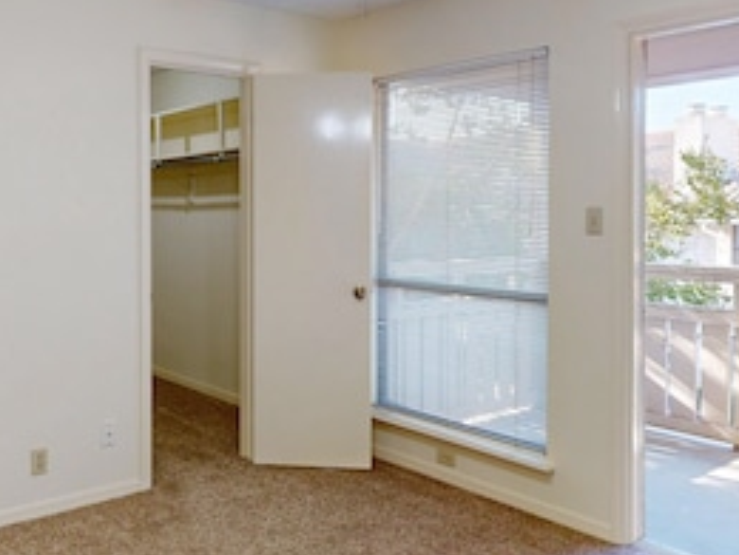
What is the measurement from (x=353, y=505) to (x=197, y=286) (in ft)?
7.95

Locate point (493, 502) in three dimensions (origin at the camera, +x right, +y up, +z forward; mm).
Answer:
(506, -961, 3576)

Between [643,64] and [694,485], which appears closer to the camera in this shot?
[643,64]

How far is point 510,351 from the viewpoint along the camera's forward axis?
3627 millimetres

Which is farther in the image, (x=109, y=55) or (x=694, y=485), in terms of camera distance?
(x=694, y=485)

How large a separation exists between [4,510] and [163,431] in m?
1.35

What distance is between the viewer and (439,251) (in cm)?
384

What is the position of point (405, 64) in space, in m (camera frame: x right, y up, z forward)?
(0.16, 1.06, 3.83)

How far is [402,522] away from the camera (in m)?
3.29

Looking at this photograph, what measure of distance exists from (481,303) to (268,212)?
110 centimetres

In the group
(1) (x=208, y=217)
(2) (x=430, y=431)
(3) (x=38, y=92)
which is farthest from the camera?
(1) (x=208, y=217)

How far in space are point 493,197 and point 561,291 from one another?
543mm

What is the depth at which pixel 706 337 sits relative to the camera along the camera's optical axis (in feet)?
15.9

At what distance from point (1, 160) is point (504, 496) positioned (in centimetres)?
256

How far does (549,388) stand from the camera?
11.2 ft

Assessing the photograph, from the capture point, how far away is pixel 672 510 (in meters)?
3.72

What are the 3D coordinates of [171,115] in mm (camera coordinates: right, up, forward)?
(-1381, 1124, 5165)

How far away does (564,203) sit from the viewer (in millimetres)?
3289

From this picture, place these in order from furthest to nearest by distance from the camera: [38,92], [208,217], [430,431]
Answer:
[208,217], [430,431], [38,92]

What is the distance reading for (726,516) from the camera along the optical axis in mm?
3673

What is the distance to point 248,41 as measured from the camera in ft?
12.4

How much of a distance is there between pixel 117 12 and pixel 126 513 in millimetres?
2148

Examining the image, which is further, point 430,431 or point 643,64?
point 430,431
